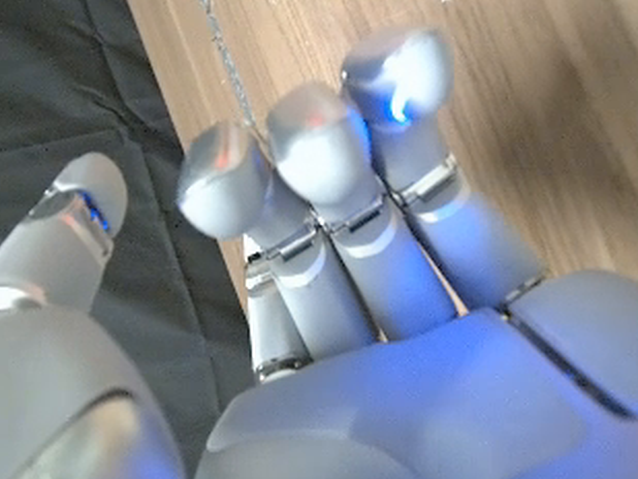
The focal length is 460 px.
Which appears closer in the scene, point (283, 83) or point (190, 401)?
point (283, 83)

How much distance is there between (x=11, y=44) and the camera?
0.557m

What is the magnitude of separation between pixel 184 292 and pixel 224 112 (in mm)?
260

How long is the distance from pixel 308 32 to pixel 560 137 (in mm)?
161

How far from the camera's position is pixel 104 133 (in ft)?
1.934

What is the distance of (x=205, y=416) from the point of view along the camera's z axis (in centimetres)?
59.2

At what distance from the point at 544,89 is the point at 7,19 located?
653mm

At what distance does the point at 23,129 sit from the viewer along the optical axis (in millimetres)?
551

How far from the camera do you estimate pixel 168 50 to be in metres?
0.518

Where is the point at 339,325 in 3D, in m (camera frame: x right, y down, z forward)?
(0.004, 0.017, 0.101)

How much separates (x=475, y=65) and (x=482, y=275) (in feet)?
0.371

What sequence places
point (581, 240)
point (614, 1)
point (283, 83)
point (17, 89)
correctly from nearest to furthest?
point (614, 1)
point (581, 240)
point (283, 83)
point (17, 89)

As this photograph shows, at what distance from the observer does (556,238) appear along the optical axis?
0.579 feet

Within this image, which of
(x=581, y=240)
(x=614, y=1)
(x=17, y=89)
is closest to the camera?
(x=614, y=1)

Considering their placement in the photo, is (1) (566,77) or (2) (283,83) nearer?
(1) (566,77)

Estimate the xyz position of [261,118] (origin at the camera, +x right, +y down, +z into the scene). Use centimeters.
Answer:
(-4.8, -9.0, 36.5)

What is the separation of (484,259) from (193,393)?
22.14 inches

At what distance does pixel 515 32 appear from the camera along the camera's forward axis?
162mm

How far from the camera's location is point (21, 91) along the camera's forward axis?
555 mm

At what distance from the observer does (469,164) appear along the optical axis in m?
0.199

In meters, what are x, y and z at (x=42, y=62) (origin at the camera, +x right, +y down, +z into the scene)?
(-0.358, -0.210, 0.569)

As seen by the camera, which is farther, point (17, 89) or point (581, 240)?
point (17, 89)

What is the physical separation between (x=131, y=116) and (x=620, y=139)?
58.9 centimetres
